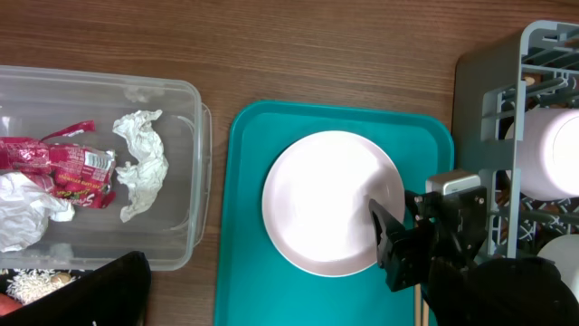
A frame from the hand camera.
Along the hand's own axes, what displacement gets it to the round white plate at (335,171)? 6 centimeters right, 11 centimeters down and 28 centimeters forward
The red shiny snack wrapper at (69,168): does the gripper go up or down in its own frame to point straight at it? Down
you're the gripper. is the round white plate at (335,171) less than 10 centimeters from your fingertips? No
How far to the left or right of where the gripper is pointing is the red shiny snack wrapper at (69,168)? 27 centimeters left
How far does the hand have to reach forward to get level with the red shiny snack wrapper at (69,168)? 24 centimeters
